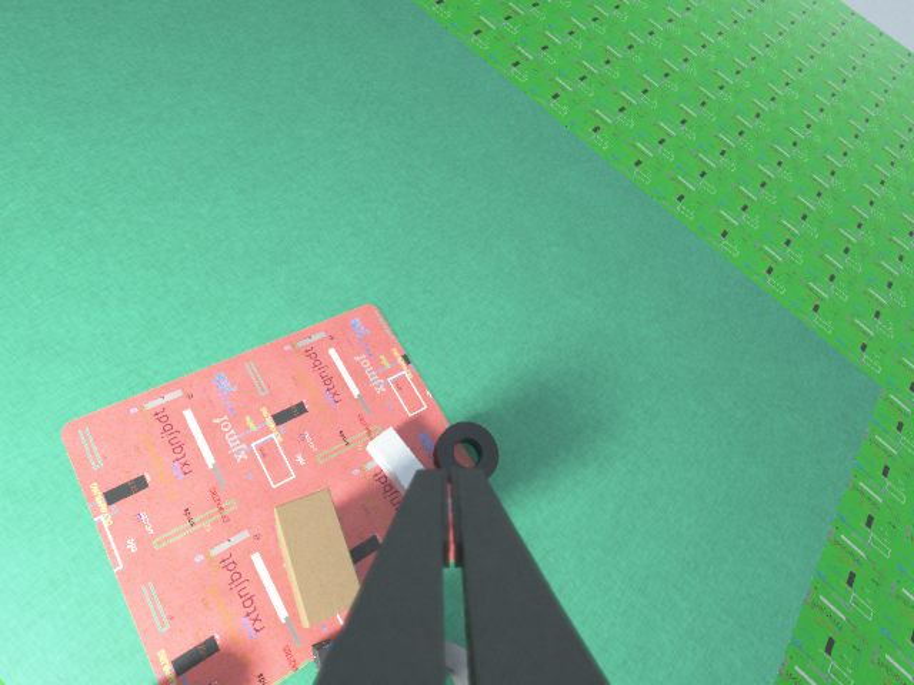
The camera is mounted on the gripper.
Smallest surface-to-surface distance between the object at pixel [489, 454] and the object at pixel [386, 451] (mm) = 16
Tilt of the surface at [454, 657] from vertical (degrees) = 89
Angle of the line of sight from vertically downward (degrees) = 32
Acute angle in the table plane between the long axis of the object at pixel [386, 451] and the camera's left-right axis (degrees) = 49
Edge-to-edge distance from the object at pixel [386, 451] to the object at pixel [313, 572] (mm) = 82
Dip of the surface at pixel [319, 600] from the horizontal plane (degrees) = 0
